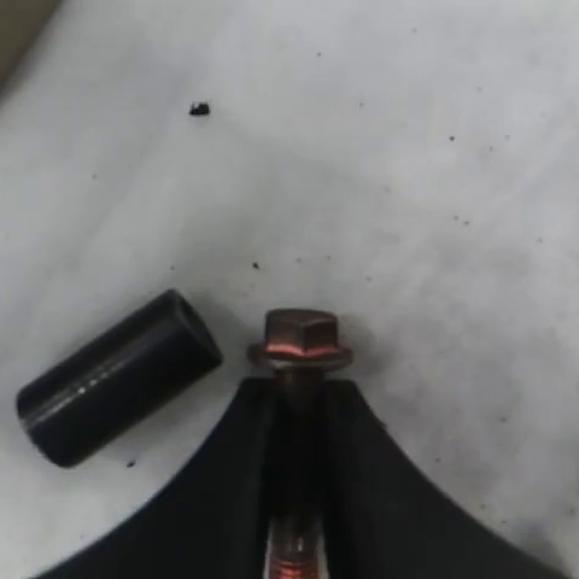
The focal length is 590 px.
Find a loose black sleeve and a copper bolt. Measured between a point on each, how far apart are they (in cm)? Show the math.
Loose black sleeve: at (116, 375), depth: about 10.6 cm
Copper bolt: at (302, 341), depth: about 10.7 cm
Gap across the image: about 3.3 cm
Depth gap = 10.7 - 10.6 = 0.1 cm
Total distance = sqrt(gap across the image^2 + depth gap^2) = sqrt(3.3^2 + 0.1^2) = 3.3 cm
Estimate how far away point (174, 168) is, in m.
0.119
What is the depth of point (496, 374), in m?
0.125
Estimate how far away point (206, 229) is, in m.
0.120
